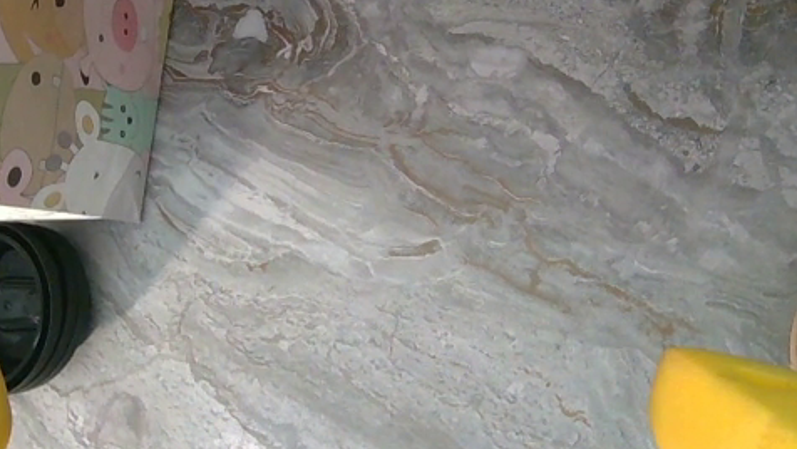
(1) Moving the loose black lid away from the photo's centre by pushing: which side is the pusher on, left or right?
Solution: right
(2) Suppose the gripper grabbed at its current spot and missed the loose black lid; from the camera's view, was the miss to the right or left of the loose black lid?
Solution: right
